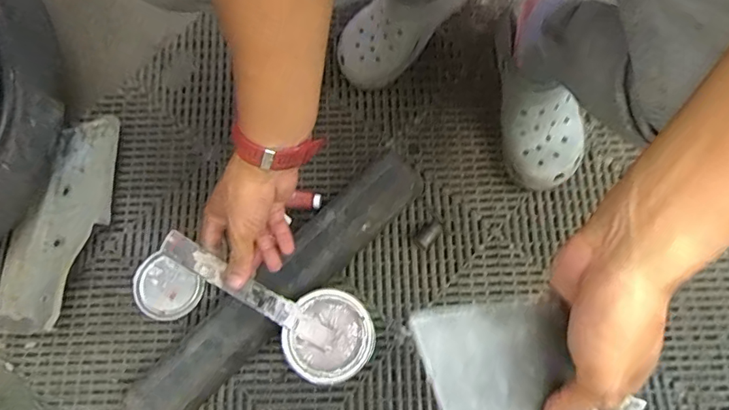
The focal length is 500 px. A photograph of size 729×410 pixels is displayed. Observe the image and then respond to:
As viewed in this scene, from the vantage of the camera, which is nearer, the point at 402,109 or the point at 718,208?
the point at 718,208

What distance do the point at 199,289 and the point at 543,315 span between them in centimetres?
51.9

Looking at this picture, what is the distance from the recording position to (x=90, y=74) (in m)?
0.823

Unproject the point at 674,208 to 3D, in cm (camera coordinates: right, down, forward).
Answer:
(16.7, 0.2, 27.1)

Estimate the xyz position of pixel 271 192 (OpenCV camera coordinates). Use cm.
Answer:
(-8.6, -1.1, 46.4)

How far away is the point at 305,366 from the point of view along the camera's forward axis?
576 mm

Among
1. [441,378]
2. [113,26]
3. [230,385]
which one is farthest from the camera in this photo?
[113,26]

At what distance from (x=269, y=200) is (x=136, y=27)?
577mm

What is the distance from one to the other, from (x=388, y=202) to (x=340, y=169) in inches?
4.69

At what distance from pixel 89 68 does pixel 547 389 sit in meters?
0.837

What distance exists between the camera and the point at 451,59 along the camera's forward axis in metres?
0.807

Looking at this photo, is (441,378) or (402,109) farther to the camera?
(402,109)

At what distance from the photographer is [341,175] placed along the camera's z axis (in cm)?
76.6

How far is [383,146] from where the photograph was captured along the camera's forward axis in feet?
2.536

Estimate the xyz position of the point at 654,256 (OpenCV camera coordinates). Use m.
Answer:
(0.157, 0.028, 0.272)

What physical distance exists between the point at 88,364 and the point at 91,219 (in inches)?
7.92

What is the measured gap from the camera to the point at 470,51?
81.3cm

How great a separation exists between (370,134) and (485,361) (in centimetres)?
49.5

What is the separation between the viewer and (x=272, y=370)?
68.8cm

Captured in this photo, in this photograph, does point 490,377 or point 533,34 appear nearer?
point 490,377

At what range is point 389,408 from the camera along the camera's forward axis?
66.6 centimetres

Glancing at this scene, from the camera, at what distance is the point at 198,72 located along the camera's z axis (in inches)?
32.11

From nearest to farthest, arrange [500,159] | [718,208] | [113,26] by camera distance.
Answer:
[718,208] → [500,159] → [113,26]
